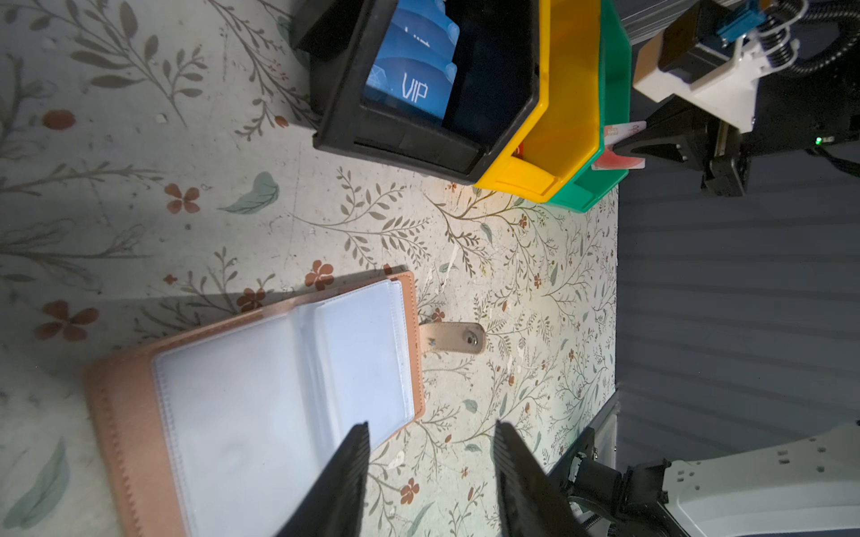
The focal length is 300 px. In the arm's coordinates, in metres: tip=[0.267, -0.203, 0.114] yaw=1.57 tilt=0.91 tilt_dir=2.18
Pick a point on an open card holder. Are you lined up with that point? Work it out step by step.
Open card holder: at (260, 396)
Spot straight below the gripper: (302, 371)
Offset right in the image ≈ -0.019 m
Offset up in the image ≈ -0.008 m
Image right, in the arm's axes = (cos(yaw), sin(yaw)) = (cos(1.57), sin(1.57)) = (0.001, 1.000)
Image up, in the arm's axes = (-sin(yaw), cos(yaw)) = (-1.000, 0.001)
Move = offset right · image right + offset up · image up = -0.019 · (0.001, 1.000) + (-0.008) · (-1.000, 0.001) = (0.008, -0.019) m
New position = tip + move = (0.267, -0.203) + (0.008, -0.019) = (0.275, -0.222) m
Length of the move = √(0.008² + (-0.019)²) = 0.021 m
Lined up (within 0.02 m)? 0.021 ≥ 0.02, so no
